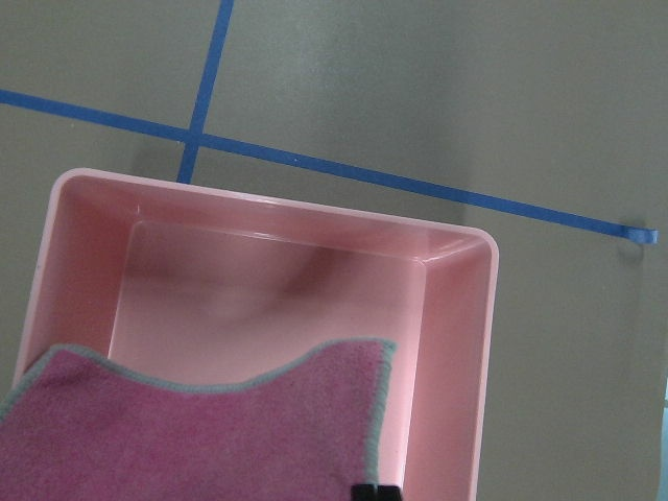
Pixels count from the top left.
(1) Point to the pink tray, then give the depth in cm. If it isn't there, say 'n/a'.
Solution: (x=459, y=346), 30.0 cm
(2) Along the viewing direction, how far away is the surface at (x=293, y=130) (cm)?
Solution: approx. 37.4 cm
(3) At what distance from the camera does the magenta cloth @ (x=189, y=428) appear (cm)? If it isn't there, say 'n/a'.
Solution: approx. 25.0 cm
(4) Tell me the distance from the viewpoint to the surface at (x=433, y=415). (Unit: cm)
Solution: approx. 32.2 cm
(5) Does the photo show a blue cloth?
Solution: no
